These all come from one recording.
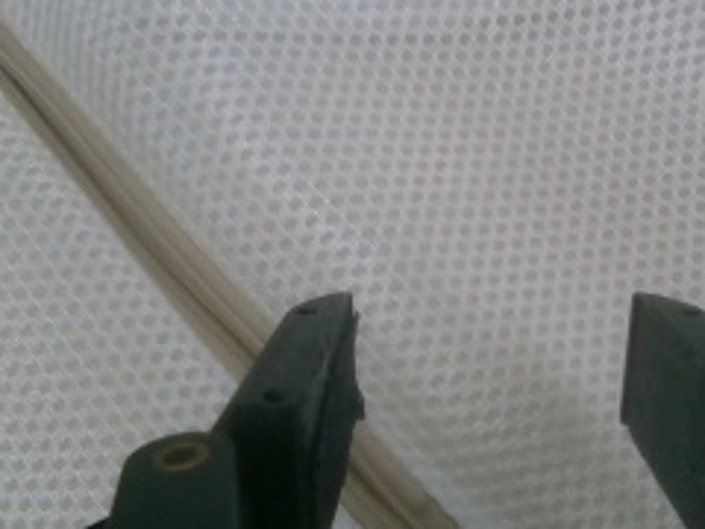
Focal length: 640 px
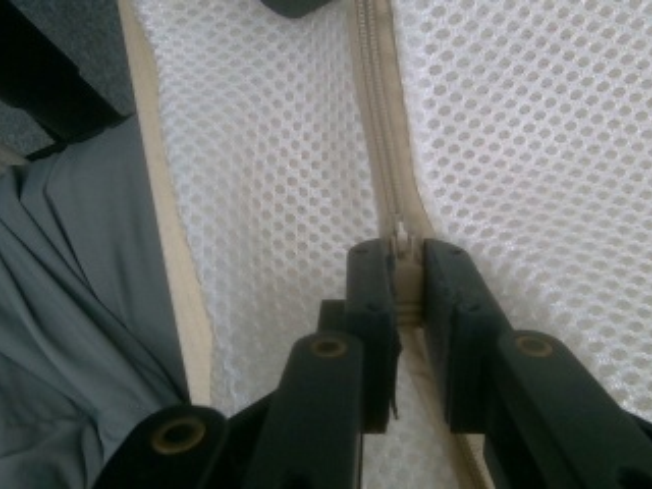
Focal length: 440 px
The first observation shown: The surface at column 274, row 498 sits 7.3 cm from the camera.
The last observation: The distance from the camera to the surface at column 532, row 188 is 11.9 cm.
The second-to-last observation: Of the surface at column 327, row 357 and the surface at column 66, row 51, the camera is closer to the surface at column 327, row 357.
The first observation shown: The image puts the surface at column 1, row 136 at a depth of 19.3 cm.
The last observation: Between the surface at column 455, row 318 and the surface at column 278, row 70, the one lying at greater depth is the surface at column 278, row 70.
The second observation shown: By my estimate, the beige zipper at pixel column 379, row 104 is 12.2 cm from the camera.
